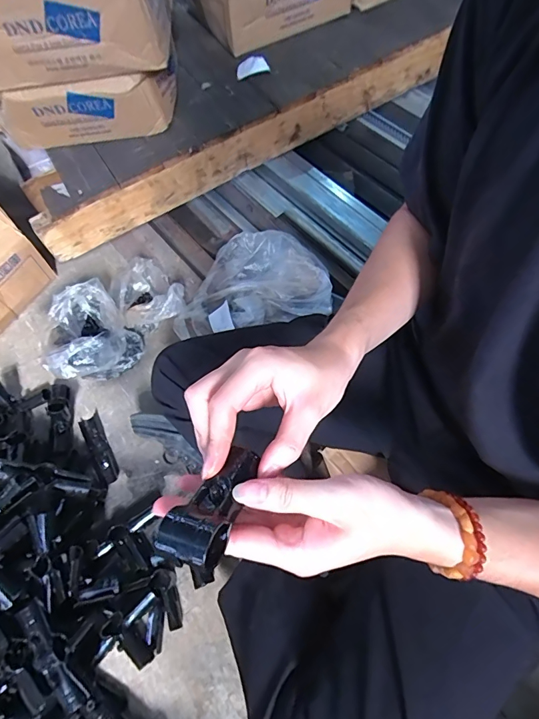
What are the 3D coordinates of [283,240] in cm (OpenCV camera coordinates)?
(2.5, -21.4, 73.8)

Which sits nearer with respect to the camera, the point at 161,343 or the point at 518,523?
the point at 518,523

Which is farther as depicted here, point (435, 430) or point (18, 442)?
point (18, 442)

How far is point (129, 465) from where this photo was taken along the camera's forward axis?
70.0 centimetres

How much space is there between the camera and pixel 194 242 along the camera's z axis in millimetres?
866

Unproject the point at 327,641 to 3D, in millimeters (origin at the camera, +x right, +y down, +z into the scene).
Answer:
(60, 289, 420)

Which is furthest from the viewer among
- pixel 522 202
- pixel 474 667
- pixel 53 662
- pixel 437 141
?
pixel 53 662

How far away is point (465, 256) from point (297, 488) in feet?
0.73

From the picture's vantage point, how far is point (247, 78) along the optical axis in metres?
0.90

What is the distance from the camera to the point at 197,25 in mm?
1024

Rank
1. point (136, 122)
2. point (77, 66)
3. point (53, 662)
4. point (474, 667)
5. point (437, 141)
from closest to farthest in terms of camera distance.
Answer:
point (437, 141) < point (474, 667) < point (53, 662) < point (77, 66) < point (136, 122)

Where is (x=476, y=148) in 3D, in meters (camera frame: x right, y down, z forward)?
(0.140, -0.143, 0.277)

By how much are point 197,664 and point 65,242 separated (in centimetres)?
74.3

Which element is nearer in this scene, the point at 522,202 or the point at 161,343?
the point at 522,202

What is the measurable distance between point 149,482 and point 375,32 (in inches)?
47.54

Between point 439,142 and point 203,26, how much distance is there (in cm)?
97.6

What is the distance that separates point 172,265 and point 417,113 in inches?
28.80

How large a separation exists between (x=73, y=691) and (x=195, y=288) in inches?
25.84

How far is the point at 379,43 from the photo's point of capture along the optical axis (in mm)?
1067

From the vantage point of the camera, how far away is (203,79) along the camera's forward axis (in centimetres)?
91.1

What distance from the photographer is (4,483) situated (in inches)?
22.71

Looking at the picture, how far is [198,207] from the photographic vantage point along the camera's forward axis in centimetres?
93.5

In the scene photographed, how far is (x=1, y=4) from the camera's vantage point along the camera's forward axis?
614mm
